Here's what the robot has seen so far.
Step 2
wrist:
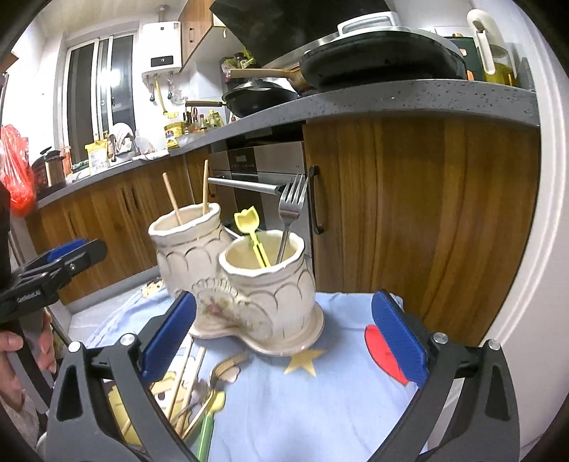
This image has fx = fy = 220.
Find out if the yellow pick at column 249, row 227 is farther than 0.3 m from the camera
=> no
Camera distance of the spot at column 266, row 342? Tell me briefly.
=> Around 0.202 m.
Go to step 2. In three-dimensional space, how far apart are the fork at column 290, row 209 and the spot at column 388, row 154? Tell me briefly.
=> That's roughly 0.202 m.
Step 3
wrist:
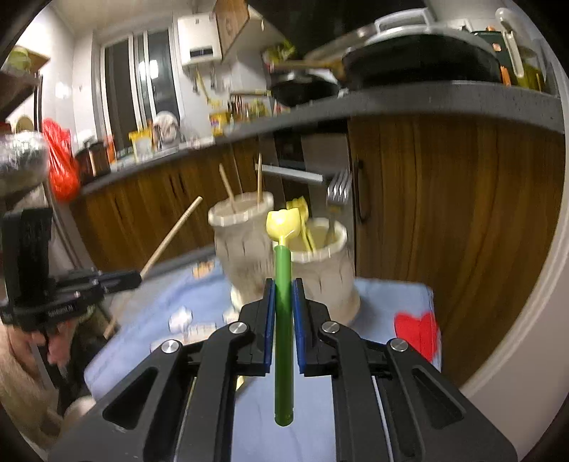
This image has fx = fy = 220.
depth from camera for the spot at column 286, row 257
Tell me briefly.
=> 0.130 m or so.
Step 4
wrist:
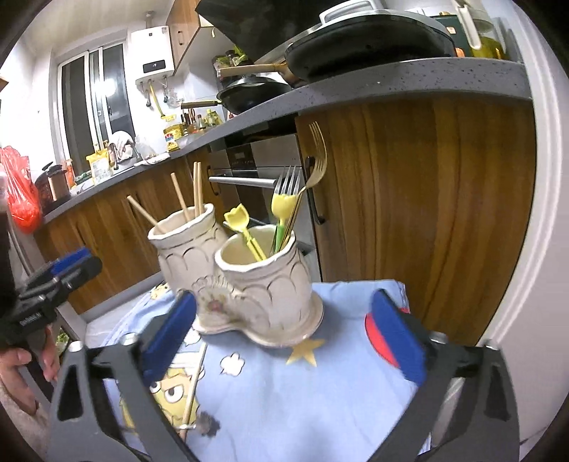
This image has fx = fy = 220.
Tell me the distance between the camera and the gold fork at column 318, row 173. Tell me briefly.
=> Estimated at 0.195 m.
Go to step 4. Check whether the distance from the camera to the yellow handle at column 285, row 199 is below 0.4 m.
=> yes
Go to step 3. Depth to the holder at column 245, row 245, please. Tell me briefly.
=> It's 0.238 m away.
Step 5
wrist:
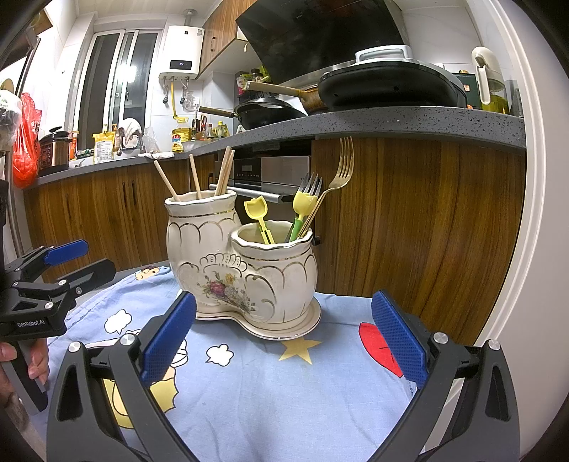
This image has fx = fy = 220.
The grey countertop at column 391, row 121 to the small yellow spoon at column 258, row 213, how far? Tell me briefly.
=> 0.255 m
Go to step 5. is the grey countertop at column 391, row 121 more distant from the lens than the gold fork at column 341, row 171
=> yes
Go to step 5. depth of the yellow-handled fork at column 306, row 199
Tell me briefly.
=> The depth is 0.230 m.
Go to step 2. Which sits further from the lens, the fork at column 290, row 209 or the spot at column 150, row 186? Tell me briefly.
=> The spot at column 150, row 186 lies farther out.
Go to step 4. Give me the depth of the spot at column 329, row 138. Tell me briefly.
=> The spot at column 329, row 138 sits about 0.369 m away.
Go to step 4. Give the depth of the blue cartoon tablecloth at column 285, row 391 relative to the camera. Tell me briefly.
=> 0.175 m or so.
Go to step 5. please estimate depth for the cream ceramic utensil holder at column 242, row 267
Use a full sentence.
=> The cream ceramic utensil holder at column 242, row 267 sits about 0.196 m away.
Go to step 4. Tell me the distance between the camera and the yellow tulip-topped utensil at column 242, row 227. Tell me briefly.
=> Approximately 0.234 m.
